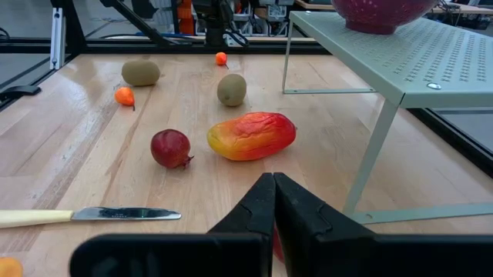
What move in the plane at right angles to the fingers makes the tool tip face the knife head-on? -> 244 mm left and 104 mm down, then it's aligned.
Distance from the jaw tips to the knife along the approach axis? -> 105 mm from the fingertips.
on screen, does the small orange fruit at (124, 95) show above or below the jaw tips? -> The small orange fruit at (124, 95) appears above the jaw tips in the image.
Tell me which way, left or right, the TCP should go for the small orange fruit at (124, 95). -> Should be left.
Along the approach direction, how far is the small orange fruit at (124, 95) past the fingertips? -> 342 mm in the pointing direction.
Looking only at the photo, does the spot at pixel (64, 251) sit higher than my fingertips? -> No.
